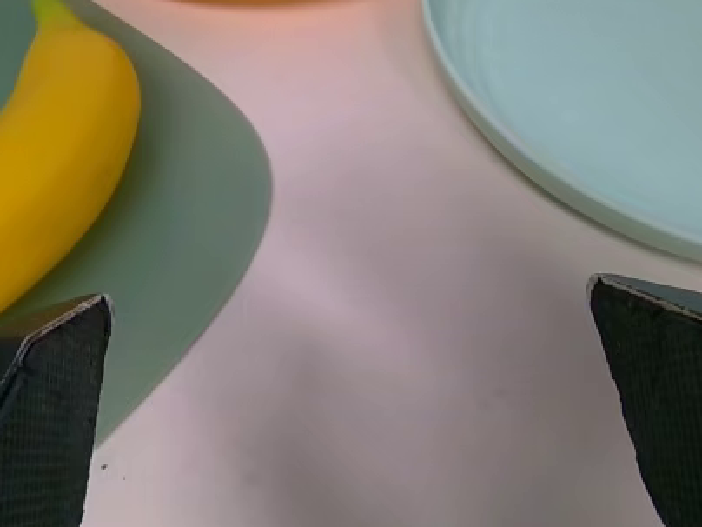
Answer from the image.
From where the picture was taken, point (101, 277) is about 7.0 in away.
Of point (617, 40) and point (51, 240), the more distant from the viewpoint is point (617, 40).
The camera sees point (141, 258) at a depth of 7.2 in.
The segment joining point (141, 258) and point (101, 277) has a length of 0.5 in.
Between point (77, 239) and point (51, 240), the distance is 0.4 in.
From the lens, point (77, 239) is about 6.7 in away.
